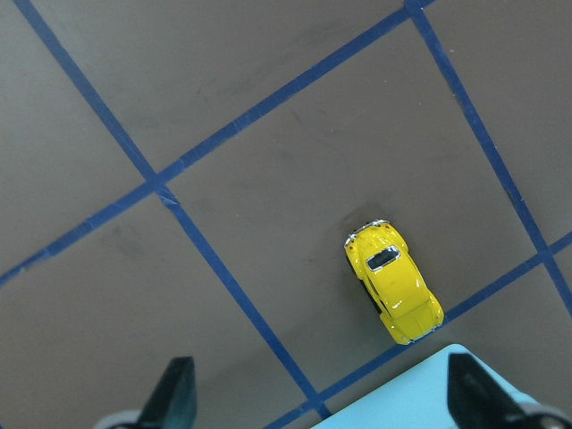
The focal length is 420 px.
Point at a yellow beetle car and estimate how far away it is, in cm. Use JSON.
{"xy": [409, 312], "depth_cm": 32.5}
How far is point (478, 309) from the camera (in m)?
0.365
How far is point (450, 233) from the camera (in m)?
0.350
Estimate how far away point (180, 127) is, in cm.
31.9
